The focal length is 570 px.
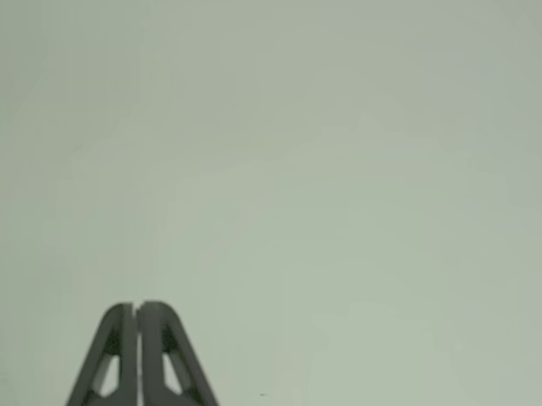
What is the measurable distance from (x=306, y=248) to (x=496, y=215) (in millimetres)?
235

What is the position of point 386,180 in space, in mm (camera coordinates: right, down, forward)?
(136, -25, 758)

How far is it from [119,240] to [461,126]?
429 mm

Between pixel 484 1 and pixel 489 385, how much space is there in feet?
1.741

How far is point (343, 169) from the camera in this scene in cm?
74.2

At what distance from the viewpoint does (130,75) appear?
65.4cm

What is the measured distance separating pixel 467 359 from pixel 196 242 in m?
0.432

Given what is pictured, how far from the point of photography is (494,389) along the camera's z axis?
904mm

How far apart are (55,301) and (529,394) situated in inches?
27.84

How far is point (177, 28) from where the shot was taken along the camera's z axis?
0.647 metres

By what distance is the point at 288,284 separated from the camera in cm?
79.2

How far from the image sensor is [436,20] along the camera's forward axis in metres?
0.695

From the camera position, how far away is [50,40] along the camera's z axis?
0.623m

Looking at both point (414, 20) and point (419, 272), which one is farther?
point (419, 272)

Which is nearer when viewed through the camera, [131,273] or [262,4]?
[262,4]

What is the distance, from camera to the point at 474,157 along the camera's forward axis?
2.500 ft

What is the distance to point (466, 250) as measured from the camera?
0.811 metres

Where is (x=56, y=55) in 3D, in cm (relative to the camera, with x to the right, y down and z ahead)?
(-23.9, -17.0, 63.1)

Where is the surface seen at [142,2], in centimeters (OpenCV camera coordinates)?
(-13.9, -21.7, 63.0)

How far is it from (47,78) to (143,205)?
191mm

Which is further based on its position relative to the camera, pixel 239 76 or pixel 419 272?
pixel 419 272
